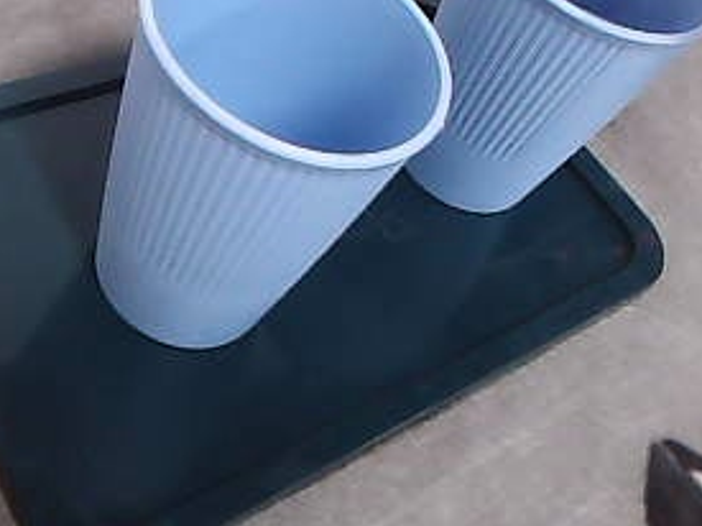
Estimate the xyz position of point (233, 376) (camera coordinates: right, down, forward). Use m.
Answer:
(-0.036, 0.035, 0.354)

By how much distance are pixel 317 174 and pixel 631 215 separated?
223mm

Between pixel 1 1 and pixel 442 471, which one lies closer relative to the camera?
pixel 442 471

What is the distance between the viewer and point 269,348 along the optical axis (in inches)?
14.36

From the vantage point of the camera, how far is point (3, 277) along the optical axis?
13.48 inches

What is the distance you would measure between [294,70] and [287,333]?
0.280 ft

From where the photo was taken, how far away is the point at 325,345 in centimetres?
37.4

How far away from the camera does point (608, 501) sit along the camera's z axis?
388mm

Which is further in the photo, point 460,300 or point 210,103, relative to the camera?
point 460,300

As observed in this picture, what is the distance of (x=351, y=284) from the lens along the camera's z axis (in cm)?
39.2

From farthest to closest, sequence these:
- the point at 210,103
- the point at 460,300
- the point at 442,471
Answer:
the point at 460,300 → the point at 442,471 → the point at 210,103

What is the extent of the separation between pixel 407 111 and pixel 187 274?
74 mm

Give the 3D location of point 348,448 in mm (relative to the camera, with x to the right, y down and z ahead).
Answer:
(-1, 56, 352)

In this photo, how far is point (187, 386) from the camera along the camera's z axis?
346mm

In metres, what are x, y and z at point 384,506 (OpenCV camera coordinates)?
(0.010, 0.073, 0.354)

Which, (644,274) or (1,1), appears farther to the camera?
(644,274)

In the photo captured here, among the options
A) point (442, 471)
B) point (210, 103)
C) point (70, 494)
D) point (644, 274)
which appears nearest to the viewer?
point (210, 103)

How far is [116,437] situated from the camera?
0.327 m

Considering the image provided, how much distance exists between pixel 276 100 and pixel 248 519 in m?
0.124

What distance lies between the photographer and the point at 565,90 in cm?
36.7

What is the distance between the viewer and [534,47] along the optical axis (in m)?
0.356

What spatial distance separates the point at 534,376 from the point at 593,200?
91 mm

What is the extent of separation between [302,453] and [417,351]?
0.061 metres
